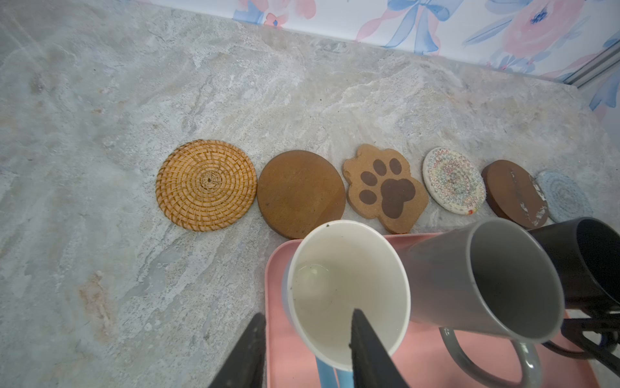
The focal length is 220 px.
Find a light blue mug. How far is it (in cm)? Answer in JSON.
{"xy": [345, 271], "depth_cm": 21.0}
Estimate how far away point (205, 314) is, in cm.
20.8
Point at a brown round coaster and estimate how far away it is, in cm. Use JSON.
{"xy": [205, 185], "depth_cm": 24.6}
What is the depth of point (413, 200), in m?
0.299
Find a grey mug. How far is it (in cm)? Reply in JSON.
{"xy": [485, 286], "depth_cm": 20.7}
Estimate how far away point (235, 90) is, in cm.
31.1
